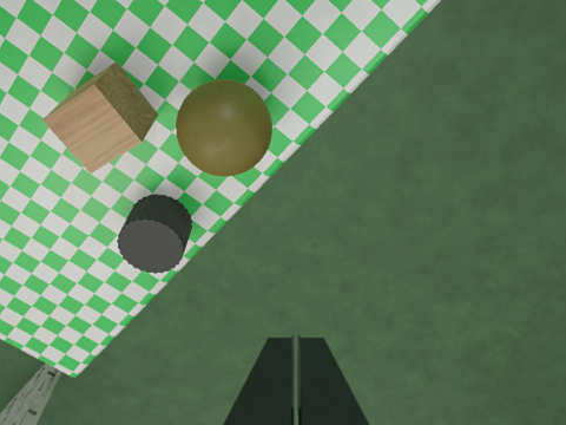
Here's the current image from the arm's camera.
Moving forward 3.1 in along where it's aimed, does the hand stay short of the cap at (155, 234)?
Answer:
Yes
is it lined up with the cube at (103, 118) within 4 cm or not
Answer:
No
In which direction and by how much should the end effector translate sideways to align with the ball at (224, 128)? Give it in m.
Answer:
Left 0.029 m
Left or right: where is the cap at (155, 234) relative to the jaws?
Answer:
Left
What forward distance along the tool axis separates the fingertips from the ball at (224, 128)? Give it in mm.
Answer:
112 mm
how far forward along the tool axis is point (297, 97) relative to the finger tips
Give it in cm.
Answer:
15.2 cm
